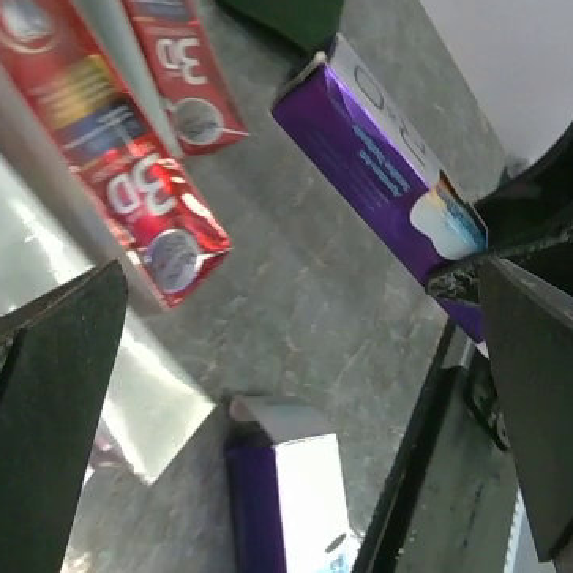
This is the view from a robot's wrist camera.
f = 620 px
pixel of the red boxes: <63, 84>
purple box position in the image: <291, 496>
